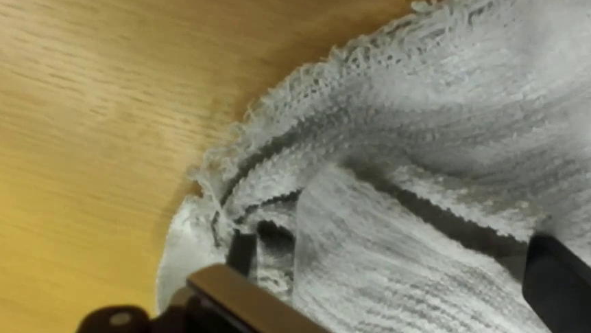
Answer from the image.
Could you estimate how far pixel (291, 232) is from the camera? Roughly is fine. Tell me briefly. Close to 0.18 meters.
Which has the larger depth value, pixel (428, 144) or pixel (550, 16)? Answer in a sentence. Pixel (428, 144), it's more distant.
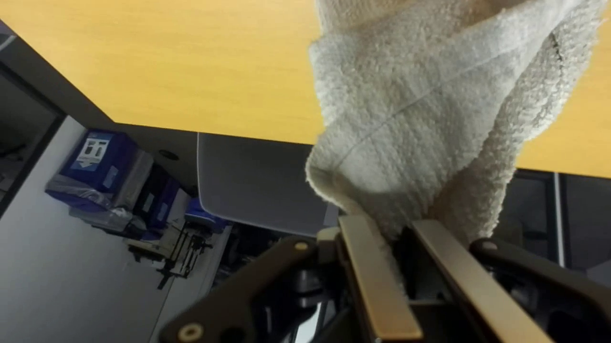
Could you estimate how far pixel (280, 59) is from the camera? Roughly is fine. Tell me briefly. Close to 0.53 meters.
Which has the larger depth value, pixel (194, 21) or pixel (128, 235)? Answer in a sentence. Pixel (128, 235), it's more distant.
